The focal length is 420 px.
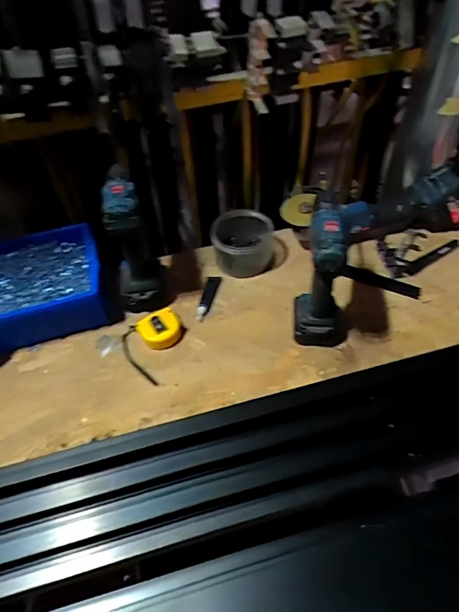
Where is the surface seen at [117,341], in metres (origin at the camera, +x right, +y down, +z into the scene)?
(-0.187, 0.060, 0.705)

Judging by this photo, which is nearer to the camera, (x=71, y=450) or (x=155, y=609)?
(x=155, y=609)

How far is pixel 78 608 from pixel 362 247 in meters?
0.71

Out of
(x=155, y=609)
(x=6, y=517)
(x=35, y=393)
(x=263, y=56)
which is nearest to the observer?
(x=155, y=609)

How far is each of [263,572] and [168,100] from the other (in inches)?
29.88

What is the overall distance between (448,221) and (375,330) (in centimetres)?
30.0

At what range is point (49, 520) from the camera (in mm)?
519

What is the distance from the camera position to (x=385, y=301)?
75.1cm

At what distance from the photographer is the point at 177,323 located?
706 millimetres

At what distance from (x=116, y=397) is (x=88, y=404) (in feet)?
0.14

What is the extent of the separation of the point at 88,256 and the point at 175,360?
0.26 meters

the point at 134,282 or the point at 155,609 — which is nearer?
the point at 155,609

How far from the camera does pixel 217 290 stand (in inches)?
30.68

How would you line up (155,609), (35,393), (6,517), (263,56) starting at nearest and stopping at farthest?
(155,609) → (6,517) → (35,393) → (263,56)

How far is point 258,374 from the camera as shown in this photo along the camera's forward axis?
2.173ft

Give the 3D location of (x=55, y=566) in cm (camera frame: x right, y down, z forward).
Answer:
(-19.8, 29.6, 47.8)

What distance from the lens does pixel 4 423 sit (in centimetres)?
62.2

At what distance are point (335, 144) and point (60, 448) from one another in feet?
6.94

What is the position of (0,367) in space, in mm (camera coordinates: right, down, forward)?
(-376, 102, 688)

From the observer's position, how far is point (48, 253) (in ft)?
2.62

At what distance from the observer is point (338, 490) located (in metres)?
0.53

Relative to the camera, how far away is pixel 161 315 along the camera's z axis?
0.71 meters

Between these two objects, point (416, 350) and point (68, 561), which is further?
point (416, 350)
